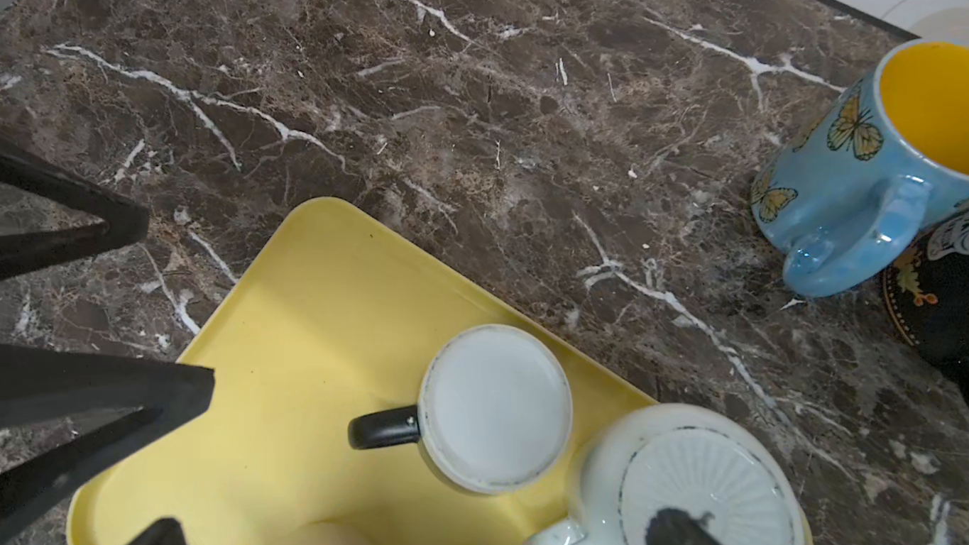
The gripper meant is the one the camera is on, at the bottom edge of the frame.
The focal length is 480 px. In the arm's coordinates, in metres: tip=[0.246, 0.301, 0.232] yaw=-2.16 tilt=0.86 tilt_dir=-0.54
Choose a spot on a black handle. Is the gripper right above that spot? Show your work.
Black handle: at (385, 428)
Where the gripper would land: (435, 497)
Offset right in the image ≈ -0.025 m
Offset up in the image ≈ 0.032 m
Image right, in the arm's axes = (cos(yaw), sin(yaw)) = (cos(-2.16), sin(-2.16)) = (-0.556, -0.831)
Image up, in the arm's axes = (-sin(yaw), cos(yaw)) = (0.831, -0.556)
Move = offset right × image right + offset up × image up = -0.025 × (-0.556, -0.831) + 0.032 × (0.831, -0.556) = (0.040, 0.003) m
Goal = tip + move = (0.246, 0.301) + (0.040, 0.003) = (0.286, 0.304) m
Distance to move = √(0.040² + 0.003²) = 0.040 m
Lined up (within 0.02 m)? 0.040 ≥ 0.02, so no
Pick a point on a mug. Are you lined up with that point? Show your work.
Mug: at (938, 130)
Where the gripper would land: (435, 497)
Offset right in the image ≈ 0.313 m
Offset up in the image ≈ 0.194 m
Image right, in the arm's axes = (cos(yaw), sin(yaw)) = (cos(-2.16), sin(-2.16)) = (-0.556, -0.831)
Image up, in the arm's axes = (-sin(yaw), cos(yaw)) = (0.831, -0.556)
Move = offset right × image right + offset up × image up = 0.313 × (-0.556, -0.831) + 0.194 × (0.831, -0.556) = (-0.013, -0.368) m
Goal = tip + move = (0.246, 0.301) + (-0.013, -0.368) = (0.233, -0.067) m
Distance to move = √((-0.013)² + (-0.368)²) = 0.368 m
Lined up (within 0.02 m)? 0.368 ≥ 0.02, so no
